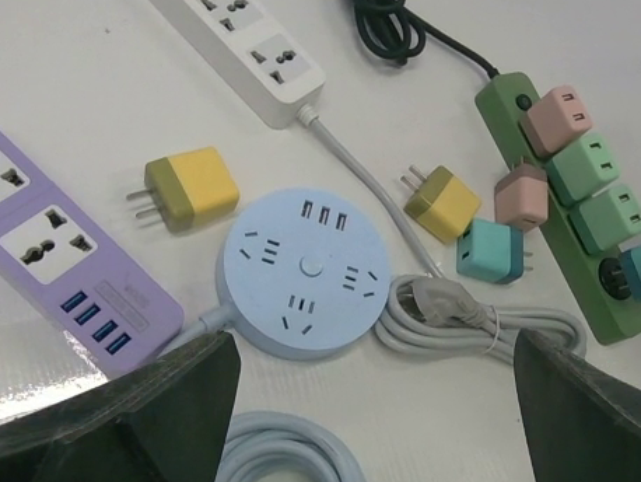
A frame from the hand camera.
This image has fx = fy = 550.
For the teal plug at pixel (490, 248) to get to the round blue socket, it must be dragged across the image to the left.
In this photo, the way the teal plug must go, left or right, to reach the green power strip is right.
